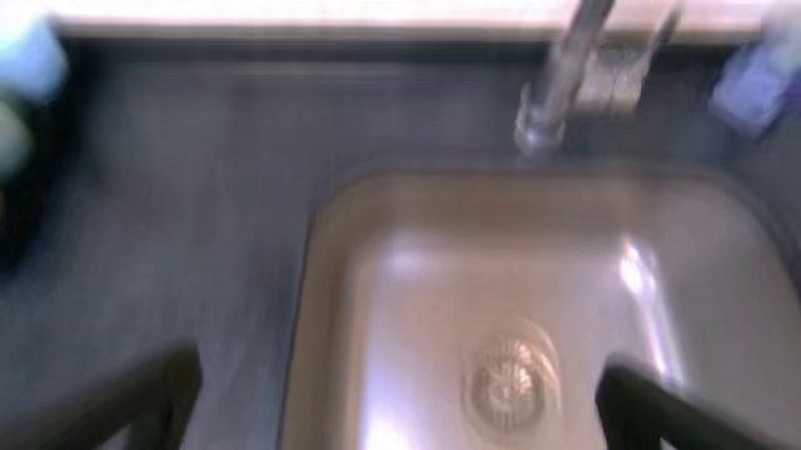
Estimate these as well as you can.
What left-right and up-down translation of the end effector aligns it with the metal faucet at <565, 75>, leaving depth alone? 13.1 cm to the right; 2.9 cm up
